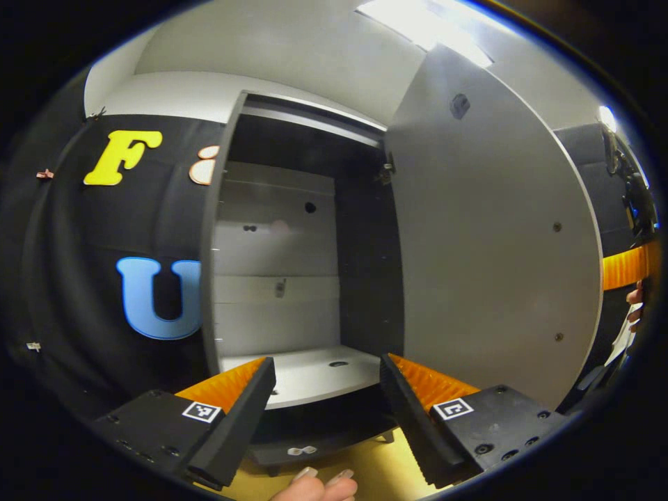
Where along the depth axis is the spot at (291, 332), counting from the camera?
Roughly 22.5 in.
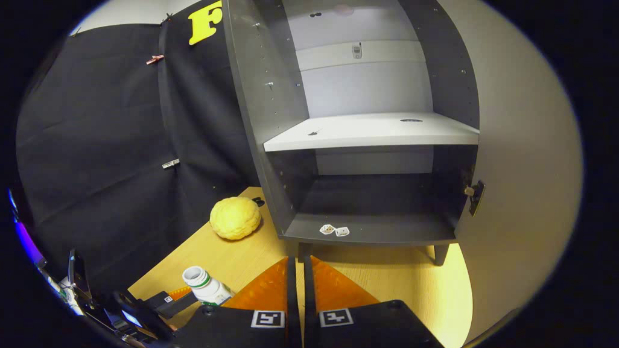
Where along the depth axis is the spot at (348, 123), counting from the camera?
Roughly 14.2 in.
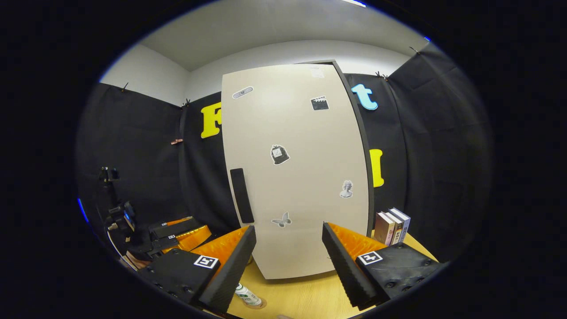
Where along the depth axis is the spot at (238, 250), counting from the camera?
Roughly 3.7 in.
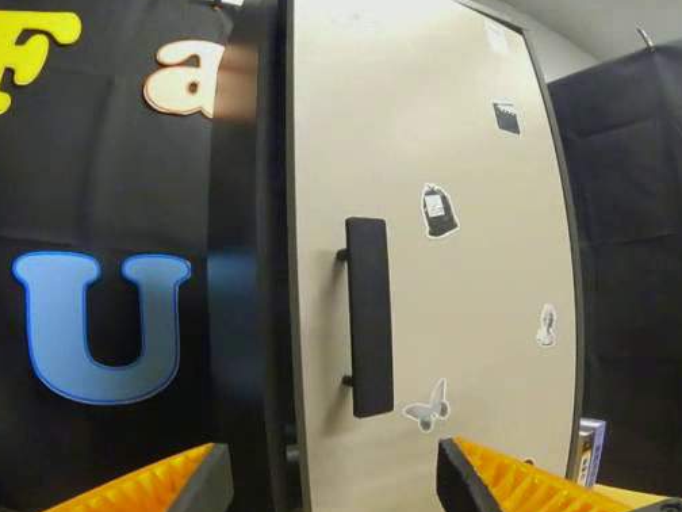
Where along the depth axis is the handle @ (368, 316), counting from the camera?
Roughly 12.0 in.
